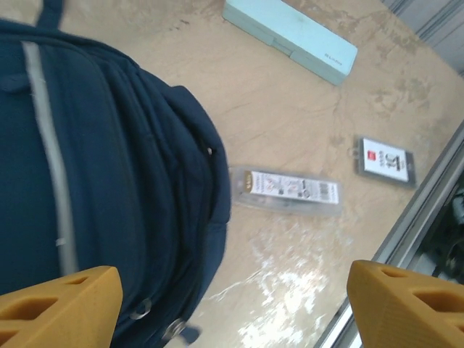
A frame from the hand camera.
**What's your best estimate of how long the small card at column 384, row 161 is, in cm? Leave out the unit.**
8.5

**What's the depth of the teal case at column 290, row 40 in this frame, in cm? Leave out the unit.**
37.9

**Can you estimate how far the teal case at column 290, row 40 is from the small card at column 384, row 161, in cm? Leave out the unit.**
20.3

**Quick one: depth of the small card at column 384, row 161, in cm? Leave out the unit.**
36.4

